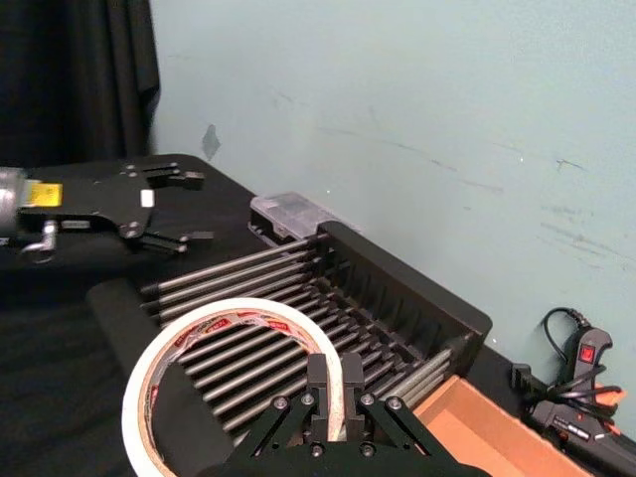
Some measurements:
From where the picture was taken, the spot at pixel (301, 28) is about 0.55m away.
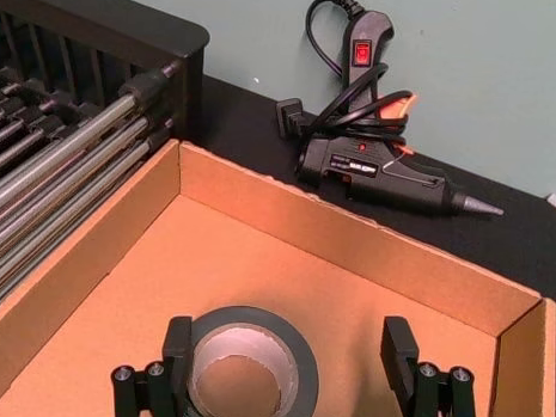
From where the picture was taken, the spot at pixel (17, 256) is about 0.18m away.
